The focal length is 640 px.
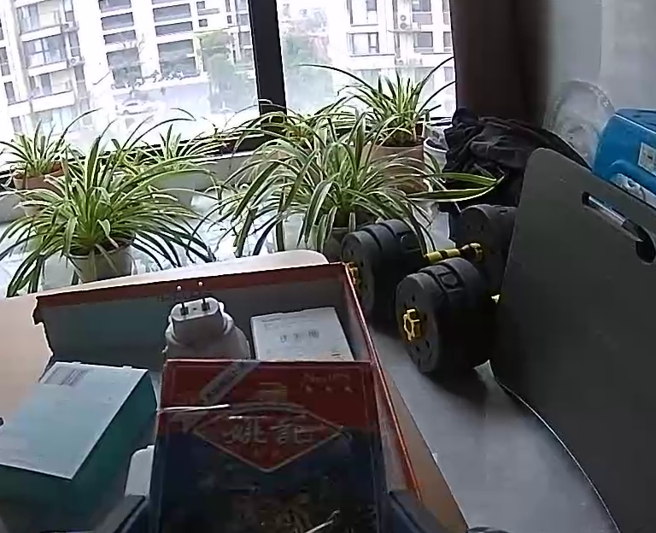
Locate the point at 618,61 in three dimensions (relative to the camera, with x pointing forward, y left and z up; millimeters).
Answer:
(1319, -675, 491)

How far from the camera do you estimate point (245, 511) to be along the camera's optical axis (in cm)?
12.7

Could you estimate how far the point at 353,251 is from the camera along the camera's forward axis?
3.855ft

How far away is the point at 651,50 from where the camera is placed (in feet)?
3.916

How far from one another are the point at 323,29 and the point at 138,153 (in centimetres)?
69.2

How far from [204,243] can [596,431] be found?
2.851ft

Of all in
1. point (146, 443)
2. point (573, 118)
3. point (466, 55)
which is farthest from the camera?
point (466, 55)

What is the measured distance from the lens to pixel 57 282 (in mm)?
1298

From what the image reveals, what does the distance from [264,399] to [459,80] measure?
68.00 inches

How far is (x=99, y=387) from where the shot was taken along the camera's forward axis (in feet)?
1.168

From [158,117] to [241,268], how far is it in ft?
4.985

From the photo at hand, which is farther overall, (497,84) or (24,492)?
(497,84)

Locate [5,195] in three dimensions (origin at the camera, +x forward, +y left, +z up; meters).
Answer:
(1.836, 1.009, 0.253)

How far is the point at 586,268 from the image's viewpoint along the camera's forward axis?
795mm

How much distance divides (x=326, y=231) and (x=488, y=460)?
22.06 inches

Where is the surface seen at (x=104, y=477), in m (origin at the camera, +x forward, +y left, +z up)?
(0.314, 0.120, -0.112)

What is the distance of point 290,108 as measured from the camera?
78.45 inches

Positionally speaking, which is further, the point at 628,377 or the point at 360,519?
the point at 628,377

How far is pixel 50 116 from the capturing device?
1869mm

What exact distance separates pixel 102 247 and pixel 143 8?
917 millimetres

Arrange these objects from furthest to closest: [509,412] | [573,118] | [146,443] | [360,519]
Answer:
[573,118] > [509,412] > [146,443] > [360,519]

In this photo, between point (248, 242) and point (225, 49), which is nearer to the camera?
point (248, 242)

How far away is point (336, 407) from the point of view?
0.150 m
